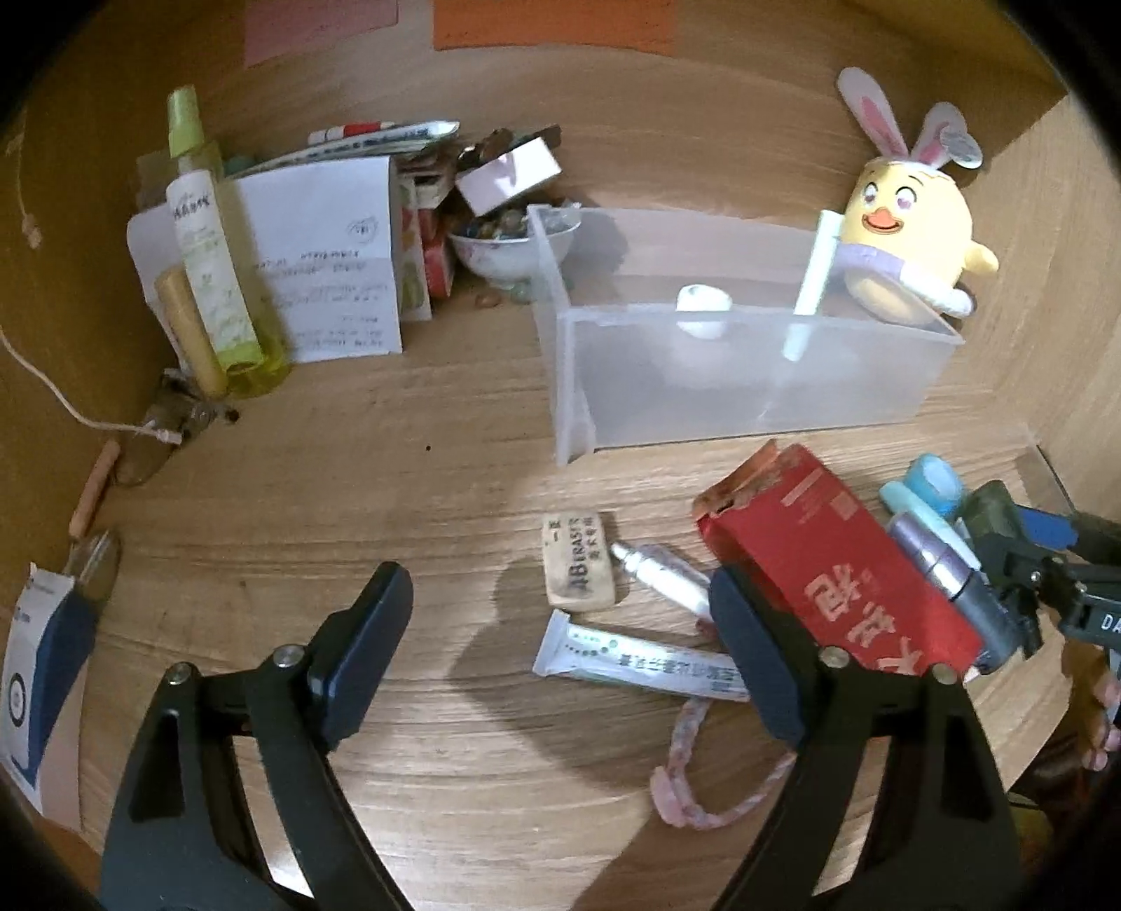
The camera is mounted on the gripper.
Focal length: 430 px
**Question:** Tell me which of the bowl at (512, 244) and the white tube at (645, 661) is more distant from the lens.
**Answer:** The bowl.

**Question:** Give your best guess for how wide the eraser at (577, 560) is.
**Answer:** Approx. 1.0 inches.

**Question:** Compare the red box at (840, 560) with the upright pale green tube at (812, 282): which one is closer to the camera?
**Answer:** The red box.

